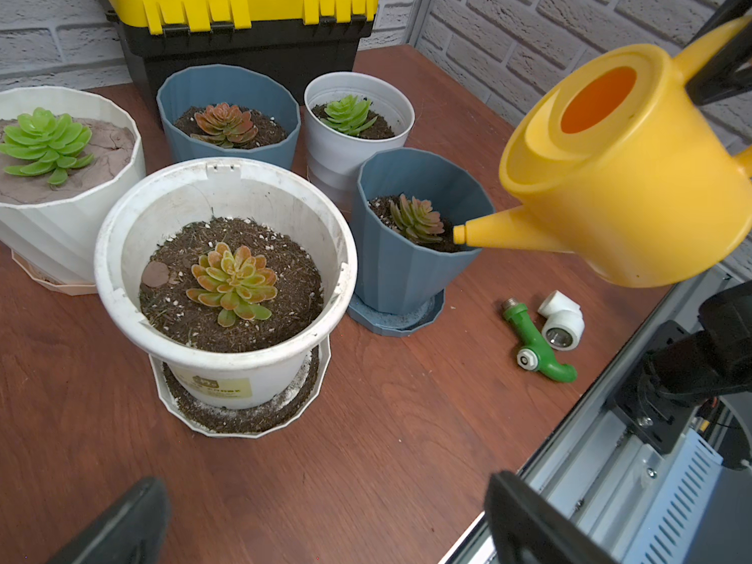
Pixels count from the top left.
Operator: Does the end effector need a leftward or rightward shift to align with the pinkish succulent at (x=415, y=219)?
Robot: Right.
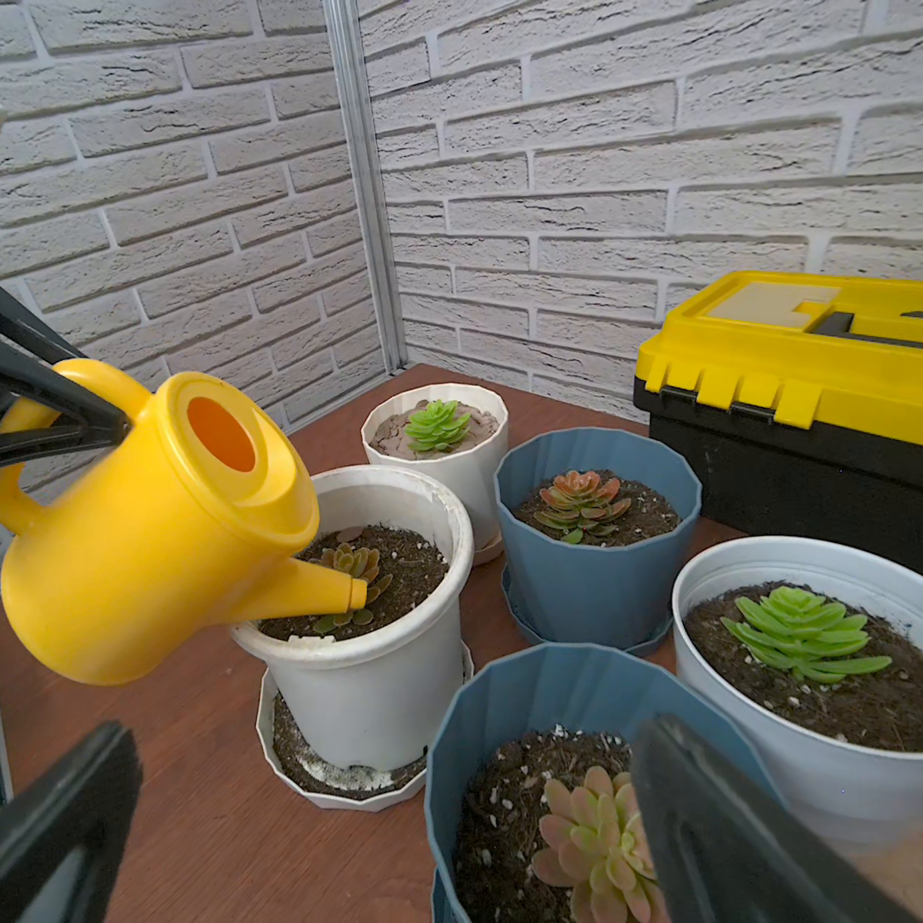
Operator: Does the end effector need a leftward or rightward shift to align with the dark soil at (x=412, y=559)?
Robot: Right.
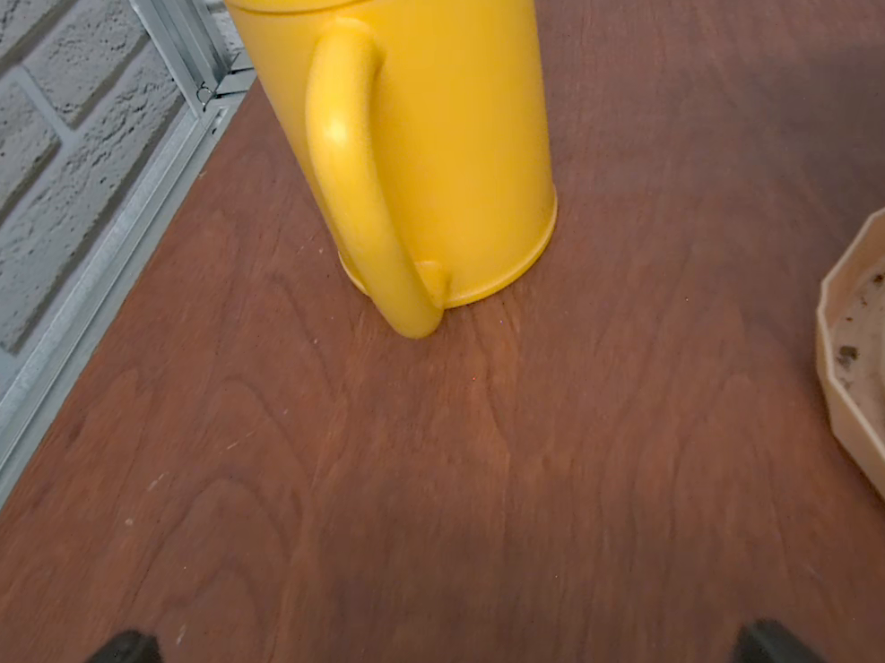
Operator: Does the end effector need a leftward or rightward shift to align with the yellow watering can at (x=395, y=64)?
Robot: Left.
